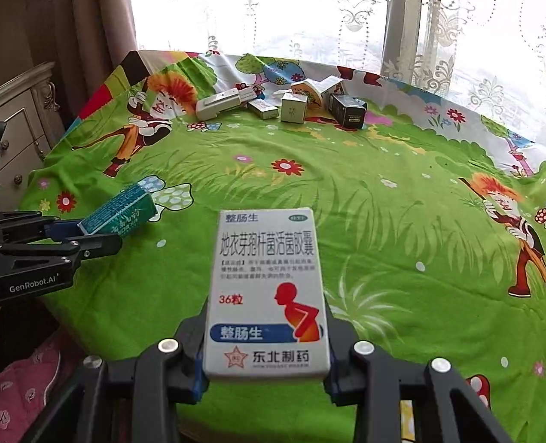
[request] Camera-to-point (220,131) range? Round it.
[reply] 40 cm.
[request] What depth would a depth sensor at the camera report for point (187,218)? Round it.
[reply] 24 cm.
[request] Measure point (89,62) to point (462,402), straight line. Round it.
[reply] 79 cm.
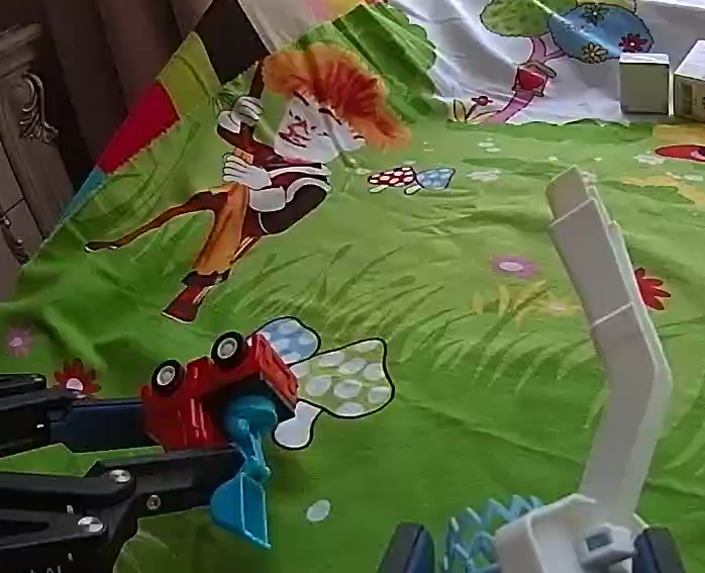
[request] Camera-to-point (144,449) range? Round it.
[reply] 24 cm.
[request] What depth would a depth sensor at the camera report for point (400,138)? Round it.
[reply] 48 cm.
[request] Measure point (64,152) to point (144,449), straight line. Round it.
[reply] 61 cm.
